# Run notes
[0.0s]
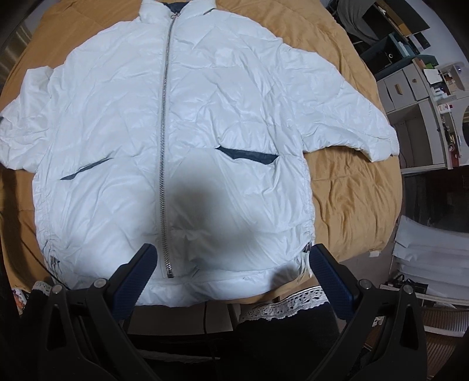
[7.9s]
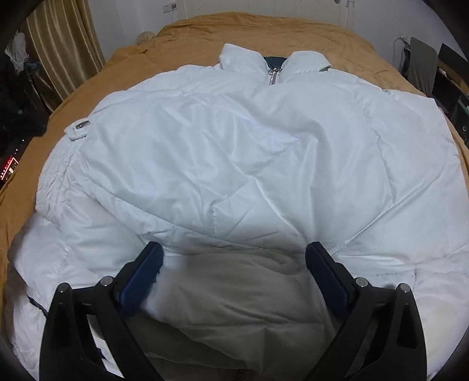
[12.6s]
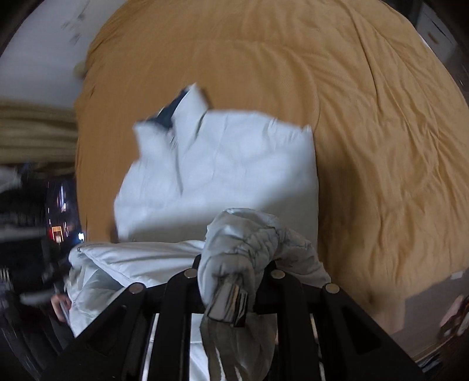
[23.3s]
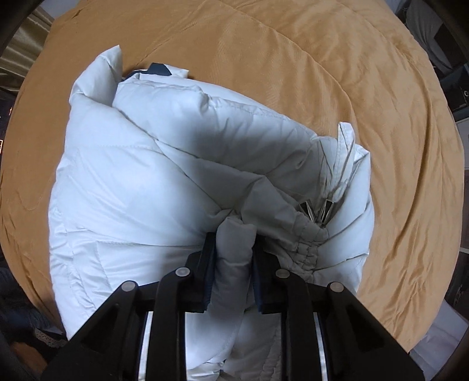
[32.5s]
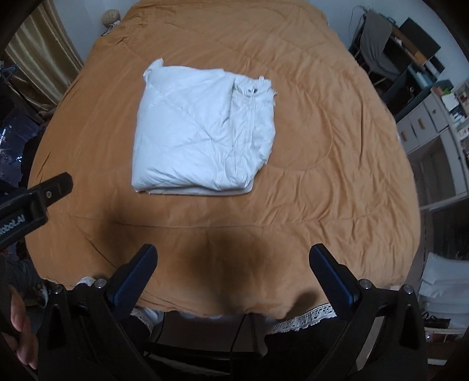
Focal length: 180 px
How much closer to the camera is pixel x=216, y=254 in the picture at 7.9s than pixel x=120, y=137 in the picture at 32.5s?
35.5 centimeters.
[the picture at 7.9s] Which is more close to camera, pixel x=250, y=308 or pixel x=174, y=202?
Pixel x=250, y=308.
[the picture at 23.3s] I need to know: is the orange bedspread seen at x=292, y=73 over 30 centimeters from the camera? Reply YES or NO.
NO.
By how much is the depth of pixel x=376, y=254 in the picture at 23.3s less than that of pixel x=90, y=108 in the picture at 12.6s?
56.0 centimeters.
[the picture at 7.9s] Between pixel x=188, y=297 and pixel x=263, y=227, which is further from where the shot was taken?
Pixel x=263, y=227.
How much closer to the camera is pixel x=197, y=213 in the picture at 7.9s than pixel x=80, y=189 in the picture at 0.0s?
12.5 centimeters.
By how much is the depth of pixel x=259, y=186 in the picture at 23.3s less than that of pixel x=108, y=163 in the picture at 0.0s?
14.1 centimeters.
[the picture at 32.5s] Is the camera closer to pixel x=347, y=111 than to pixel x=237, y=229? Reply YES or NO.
NO.
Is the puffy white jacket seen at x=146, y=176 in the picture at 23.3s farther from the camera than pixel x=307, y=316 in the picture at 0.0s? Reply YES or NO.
NO.
